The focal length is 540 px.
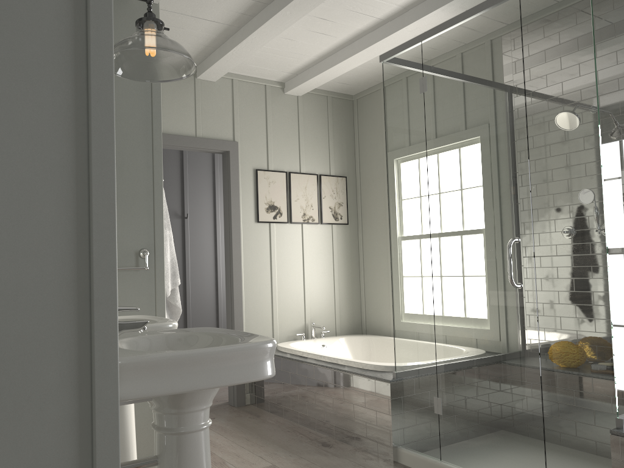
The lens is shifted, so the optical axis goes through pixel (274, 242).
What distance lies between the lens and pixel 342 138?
203 inches

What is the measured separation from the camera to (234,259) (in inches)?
175

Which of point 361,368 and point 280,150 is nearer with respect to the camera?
point 361,368

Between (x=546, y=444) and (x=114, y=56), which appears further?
(x=546, y=444)

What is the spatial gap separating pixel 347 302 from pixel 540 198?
287 centimetres

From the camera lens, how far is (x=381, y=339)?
15.3 feet

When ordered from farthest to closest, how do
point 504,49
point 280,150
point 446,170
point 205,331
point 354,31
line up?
point 280,150 > point 354,31 > point 446,170 > point 504,49 > point 205,331

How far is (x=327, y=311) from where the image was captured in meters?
4.94

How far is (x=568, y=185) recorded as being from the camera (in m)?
2.23

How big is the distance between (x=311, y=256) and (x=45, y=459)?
153 inches

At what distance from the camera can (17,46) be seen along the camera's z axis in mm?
1119

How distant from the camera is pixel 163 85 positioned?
13.9 feet

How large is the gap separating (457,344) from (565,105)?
4.00 ft

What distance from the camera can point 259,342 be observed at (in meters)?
1.56

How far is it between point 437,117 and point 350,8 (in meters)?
1.14

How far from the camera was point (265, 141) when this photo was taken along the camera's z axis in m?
4.70

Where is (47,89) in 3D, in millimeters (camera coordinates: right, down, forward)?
(-481, -325, 1144)

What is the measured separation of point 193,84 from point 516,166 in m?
2.78

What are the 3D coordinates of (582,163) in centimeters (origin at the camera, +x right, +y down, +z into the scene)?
(125, -32, 218)

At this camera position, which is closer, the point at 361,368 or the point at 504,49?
the point at 504,49

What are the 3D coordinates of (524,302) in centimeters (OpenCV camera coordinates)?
(112, 27, 240)

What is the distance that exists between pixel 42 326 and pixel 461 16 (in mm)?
2490

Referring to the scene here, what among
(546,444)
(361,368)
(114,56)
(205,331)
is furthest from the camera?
(361,368)
